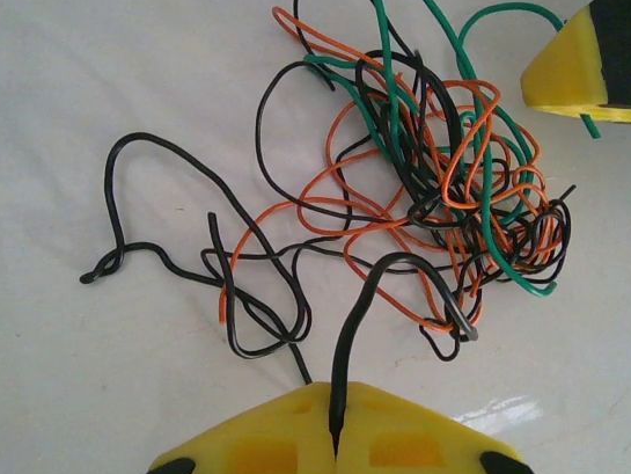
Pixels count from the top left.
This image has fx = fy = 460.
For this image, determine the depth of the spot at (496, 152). 8.0 in
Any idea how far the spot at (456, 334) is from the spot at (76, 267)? 5.9 in
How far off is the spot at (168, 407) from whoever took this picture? 6.6 in
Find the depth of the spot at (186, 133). 7.2 in
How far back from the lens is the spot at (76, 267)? 6.6 in
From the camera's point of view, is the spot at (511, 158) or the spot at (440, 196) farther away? the spot at (511, 158)
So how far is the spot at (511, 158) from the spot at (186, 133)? 5.5 in
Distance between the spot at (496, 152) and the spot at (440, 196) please 2.0 in
